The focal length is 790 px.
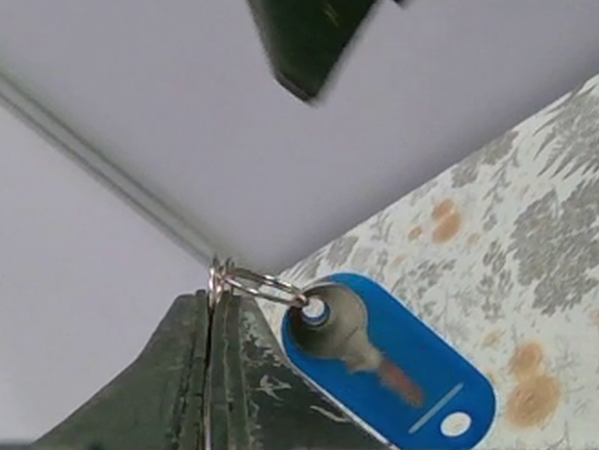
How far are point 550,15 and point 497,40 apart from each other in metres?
0.057

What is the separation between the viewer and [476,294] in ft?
2.343

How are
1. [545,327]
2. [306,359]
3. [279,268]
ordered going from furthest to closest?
[279,268] > [545,327] > [306,359]

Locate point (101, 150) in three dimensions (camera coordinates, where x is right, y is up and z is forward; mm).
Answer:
(-271, 101, 1046)

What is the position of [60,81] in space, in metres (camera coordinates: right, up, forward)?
(-0.308, 0.185, 0.985)

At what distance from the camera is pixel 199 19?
2.908ft

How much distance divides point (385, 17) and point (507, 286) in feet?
1.063

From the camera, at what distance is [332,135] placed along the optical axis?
95.3cm

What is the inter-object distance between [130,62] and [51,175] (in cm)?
18.7

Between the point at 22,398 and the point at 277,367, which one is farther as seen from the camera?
the point at 22,398

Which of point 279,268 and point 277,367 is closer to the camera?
point 277,367

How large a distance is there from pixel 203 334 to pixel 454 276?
25.95 inches

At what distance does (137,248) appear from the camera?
1046 mm

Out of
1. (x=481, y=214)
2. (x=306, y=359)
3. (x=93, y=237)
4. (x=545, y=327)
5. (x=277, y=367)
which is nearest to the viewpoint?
(x=277, y=367)

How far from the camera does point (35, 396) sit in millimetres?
851

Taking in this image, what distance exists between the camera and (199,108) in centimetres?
96.9

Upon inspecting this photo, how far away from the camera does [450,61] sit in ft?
2.807

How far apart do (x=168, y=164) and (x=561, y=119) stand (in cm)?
49.9

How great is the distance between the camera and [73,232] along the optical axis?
98.8 centimetres

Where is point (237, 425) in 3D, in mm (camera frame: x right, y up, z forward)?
(-7, -22, 84)

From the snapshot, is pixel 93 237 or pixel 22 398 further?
pixel 93 237

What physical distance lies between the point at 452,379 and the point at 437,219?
0.713 metres

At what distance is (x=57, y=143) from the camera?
1021 millimetres
